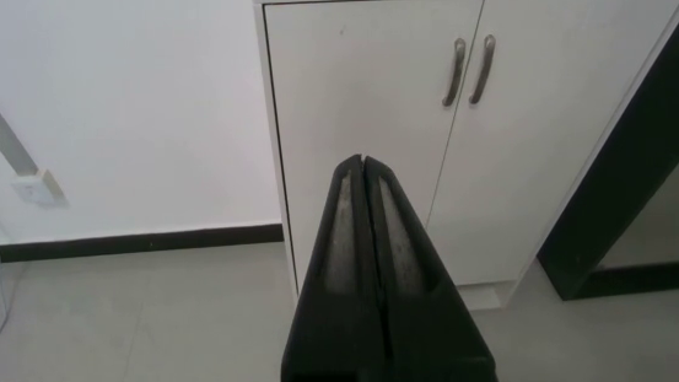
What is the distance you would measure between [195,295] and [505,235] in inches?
29.67

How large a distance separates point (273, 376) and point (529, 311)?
2.161ft

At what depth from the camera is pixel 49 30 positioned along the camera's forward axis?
26.73 inches

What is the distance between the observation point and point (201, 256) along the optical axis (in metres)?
1.104

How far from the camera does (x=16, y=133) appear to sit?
2.647 feet

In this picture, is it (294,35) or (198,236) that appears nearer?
(294,35)

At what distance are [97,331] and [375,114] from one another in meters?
0.885

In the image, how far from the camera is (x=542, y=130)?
0.606 m

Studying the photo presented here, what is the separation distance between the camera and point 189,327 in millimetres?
975

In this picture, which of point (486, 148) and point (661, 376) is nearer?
point (486, 148)

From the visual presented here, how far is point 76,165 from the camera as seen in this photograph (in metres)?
0.881

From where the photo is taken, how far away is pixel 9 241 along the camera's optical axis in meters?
1.028

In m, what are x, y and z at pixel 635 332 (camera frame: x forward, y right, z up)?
(1.014, 0.734, -0.351)

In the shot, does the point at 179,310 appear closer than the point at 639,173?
No

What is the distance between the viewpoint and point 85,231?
3.381 ft

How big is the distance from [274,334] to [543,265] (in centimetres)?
72.2

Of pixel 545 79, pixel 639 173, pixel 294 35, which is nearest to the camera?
pixel 294 35

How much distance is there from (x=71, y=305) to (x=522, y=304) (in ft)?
3.789

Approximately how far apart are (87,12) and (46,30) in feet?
0.281

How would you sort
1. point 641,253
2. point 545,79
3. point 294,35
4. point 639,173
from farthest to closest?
point 641,253, point 639,173, point 545,79, point 294,35

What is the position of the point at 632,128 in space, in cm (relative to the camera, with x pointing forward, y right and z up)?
(76.6, 55.3, 11.8)

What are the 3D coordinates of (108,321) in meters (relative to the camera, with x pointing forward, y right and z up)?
(0.981, -0.572, -0.322)

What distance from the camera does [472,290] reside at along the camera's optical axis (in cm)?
103.2
